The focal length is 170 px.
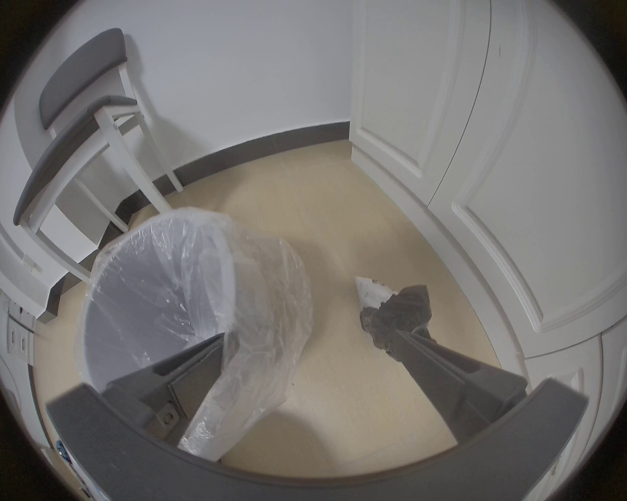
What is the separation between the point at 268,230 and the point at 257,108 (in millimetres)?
510

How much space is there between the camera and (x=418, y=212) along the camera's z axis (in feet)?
1.308

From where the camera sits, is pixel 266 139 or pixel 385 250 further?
pixel 266 139

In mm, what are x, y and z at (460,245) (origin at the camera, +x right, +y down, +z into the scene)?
(318, -14, 293)

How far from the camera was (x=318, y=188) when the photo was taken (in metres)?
0.539

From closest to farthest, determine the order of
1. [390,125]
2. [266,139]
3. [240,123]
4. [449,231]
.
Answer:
[449,231]
[390,125]
[240,123]
[266,139]

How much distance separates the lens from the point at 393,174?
419mm

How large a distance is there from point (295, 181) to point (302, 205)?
0.426ft

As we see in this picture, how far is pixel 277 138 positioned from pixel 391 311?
0.767 m

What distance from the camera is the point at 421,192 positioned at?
1.141ft

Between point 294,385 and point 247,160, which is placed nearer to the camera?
point 294,385

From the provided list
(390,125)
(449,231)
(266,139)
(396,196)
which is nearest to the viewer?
(449,231)

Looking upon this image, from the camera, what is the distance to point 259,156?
0.677 m

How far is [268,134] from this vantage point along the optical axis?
0.616 m

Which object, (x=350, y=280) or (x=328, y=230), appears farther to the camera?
(x=328, y=230)

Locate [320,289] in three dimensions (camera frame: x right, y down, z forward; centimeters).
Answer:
(1.5, 8.2, 35.3)

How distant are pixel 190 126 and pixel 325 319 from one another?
2.618ft

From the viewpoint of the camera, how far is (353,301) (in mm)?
335

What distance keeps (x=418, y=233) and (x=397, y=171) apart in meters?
0.177

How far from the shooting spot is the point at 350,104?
0.607 m

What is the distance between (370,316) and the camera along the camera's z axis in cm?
24.3

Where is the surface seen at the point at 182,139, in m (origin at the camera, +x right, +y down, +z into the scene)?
(-0.517, -0.441, 0.481)

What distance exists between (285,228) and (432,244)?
39.4 centimetres
